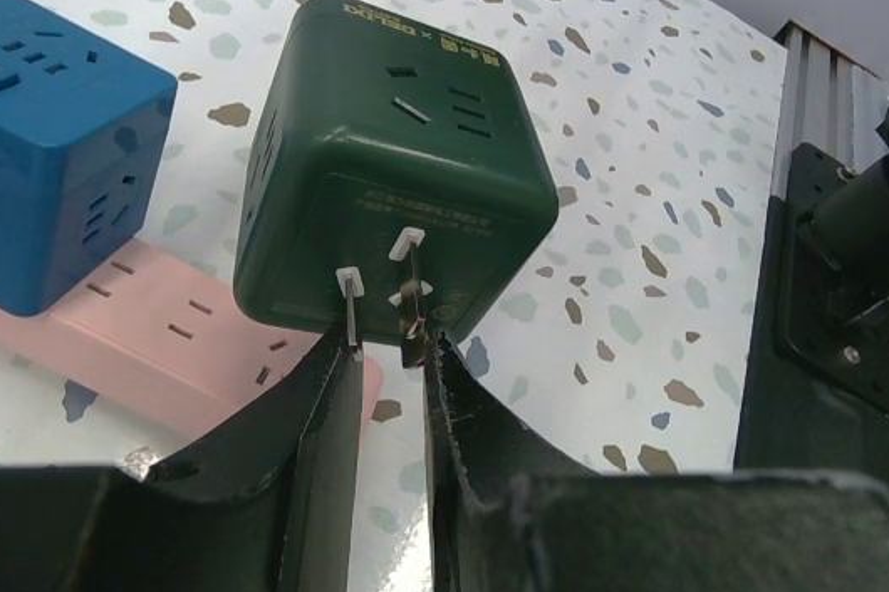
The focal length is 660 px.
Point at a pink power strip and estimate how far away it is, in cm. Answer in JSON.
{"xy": [151, 332], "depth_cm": 19.7}
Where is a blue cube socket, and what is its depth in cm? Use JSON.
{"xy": [24, 128], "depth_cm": 15.2}
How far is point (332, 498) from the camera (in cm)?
8.7
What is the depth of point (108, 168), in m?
0.179
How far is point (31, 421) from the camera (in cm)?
20.1
